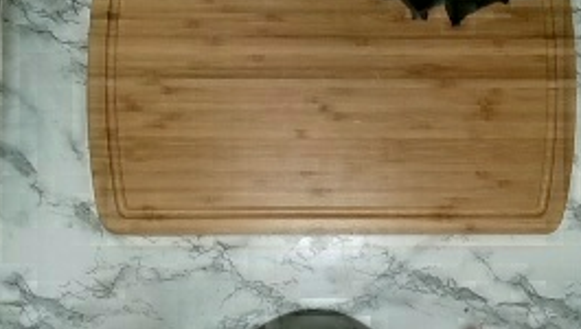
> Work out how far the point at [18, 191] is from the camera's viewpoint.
~0.604 meters
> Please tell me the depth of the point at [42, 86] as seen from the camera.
~0.609 meters
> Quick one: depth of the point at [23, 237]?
~0.602 meters
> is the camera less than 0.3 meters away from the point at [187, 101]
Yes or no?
no
